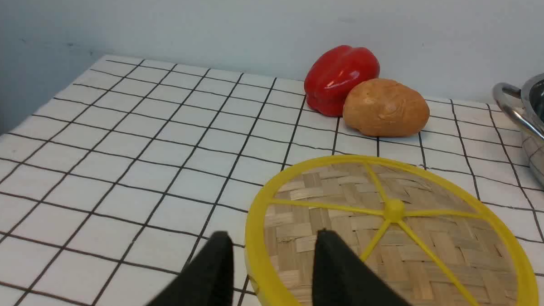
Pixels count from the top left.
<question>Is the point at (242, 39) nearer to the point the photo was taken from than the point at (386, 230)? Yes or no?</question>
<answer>no</answer>
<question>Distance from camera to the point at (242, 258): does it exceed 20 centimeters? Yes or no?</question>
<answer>yes</answer>
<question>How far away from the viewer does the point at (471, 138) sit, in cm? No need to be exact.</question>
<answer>48</answer>
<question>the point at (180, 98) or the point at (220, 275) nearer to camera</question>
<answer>point at (220, 275)</answer>
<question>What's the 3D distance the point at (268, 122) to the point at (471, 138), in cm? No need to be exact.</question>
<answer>24</answer>
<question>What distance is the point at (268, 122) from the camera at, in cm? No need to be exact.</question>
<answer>47</answer>
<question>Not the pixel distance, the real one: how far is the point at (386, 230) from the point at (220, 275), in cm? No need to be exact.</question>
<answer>23</answer>
